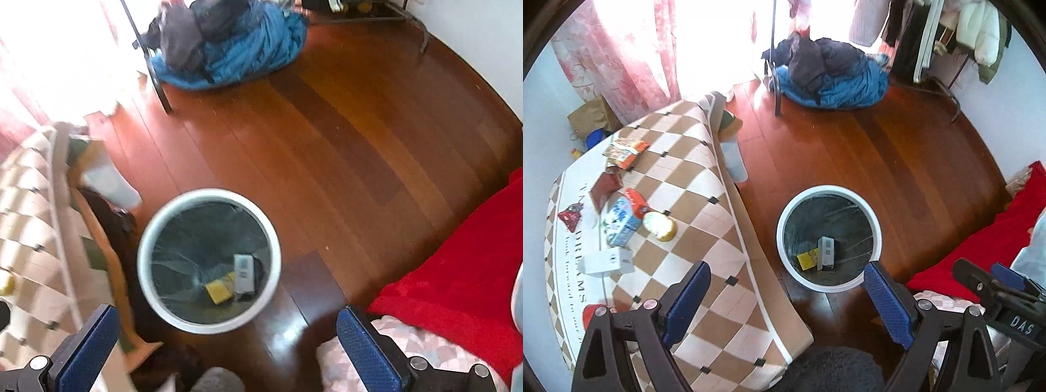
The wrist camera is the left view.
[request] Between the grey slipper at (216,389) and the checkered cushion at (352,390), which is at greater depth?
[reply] The grey slipper
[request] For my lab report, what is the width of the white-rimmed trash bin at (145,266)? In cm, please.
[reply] 25.0 centimeters
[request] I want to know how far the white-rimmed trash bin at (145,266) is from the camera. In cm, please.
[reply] 45.2 centimeters
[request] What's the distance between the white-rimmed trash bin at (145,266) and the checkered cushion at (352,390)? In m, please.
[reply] 0.386 meters
